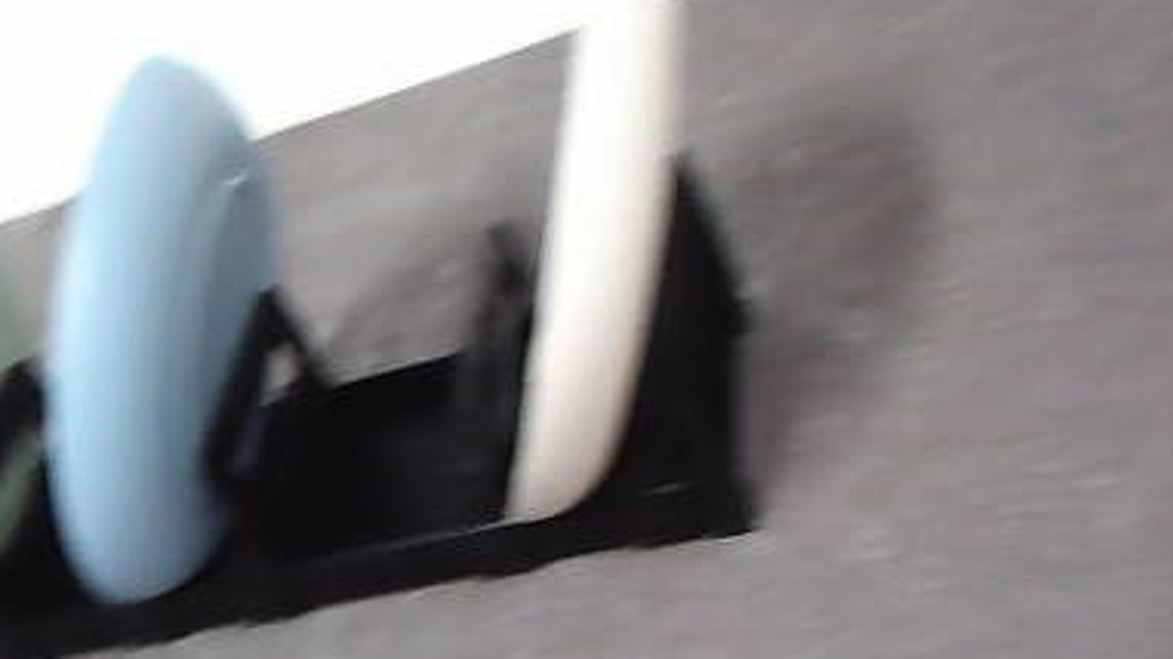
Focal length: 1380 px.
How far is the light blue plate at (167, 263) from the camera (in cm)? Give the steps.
Actual size ≈ 17.7 cm
Edge pixels: (100, 600), (206, 81)
Size in the image = √((206 - 100)² + (600 - 81)²) = 530 px
Depth = focal length × actual size / size in the image = 1380 × 17.7 / 530 = 46.1 cm
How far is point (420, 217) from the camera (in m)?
0.691
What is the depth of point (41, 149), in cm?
86.7
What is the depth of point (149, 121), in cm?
42.7
